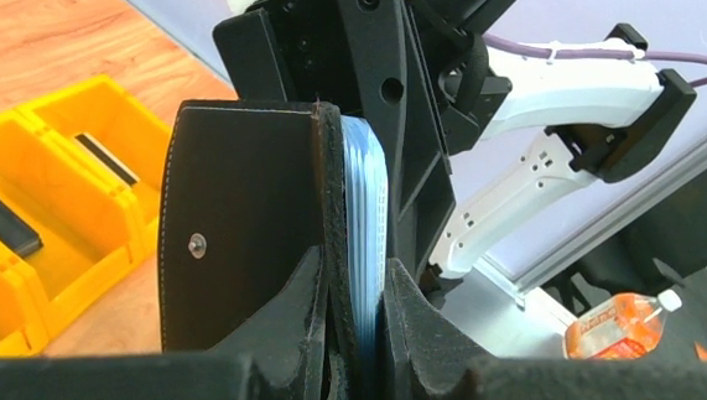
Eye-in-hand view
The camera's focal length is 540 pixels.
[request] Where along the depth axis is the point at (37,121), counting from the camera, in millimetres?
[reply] approximately 503mm
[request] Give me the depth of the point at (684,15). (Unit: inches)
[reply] approximately 27.6in
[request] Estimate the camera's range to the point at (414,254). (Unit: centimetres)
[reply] approximately 20.3cm
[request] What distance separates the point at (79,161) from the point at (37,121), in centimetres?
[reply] approximately 5.5cm
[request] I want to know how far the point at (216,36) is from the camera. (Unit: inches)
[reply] approximately 7.8in
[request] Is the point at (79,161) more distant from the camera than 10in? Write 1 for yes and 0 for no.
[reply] 1
